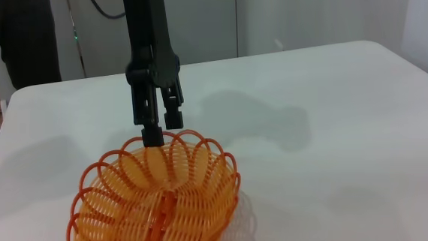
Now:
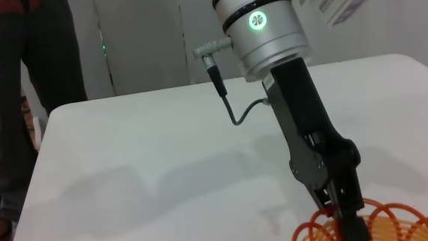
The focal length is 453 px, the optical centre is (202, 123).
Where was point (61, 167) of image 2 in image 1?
[23, 147]
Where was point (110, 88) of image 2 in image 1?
[80, 71]
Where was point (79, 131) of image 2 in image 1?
[43, 111]
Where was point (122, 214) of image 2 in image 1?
hidden
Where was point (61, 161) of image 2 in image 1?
[23, 141]
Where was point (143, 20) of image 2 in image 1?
[115, 2]
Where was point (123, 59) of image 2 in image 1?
[94, 42]
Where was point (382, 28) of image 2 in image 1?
[352, 14]
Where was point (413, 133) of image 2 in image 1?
[378, 116]
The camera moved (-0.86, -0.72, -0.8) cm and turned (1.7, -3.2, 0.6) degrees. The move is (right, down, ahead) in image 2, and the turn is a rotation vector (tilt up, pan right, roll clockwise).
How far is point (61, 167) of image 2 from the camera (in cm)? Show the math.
Match in image 1: (23, 147)
Lens distortion: small
Without the rotation = (23, 147) rotated by (-1.7, 3.2, -0.6) degrees = (52, 162)
Shift in x = 52 − 61 = -9 px, too small to triangulate
Depth ≈ 56.9 cm
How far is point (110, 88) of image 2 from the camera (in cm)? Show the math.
Match in image 1: (80, 71)
Lens distortion: small
Without the rotation = (80, 71) rotated by (-1.7, 3.2, -0.6) degrees = (107, 86)
Shift in x = 107 − 110 = -3 px, too small to triangulate
Depth ≈ 204.6 cm
